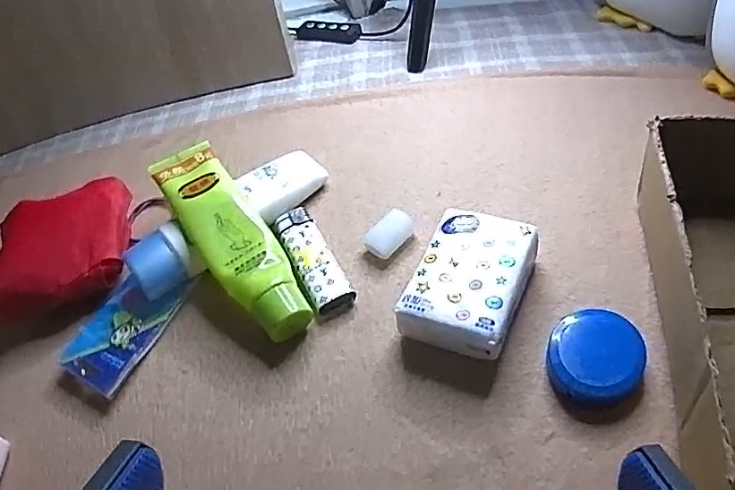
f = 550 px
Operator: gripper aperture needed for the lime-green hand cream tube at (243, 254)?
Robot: That'd be about 0.041 m.
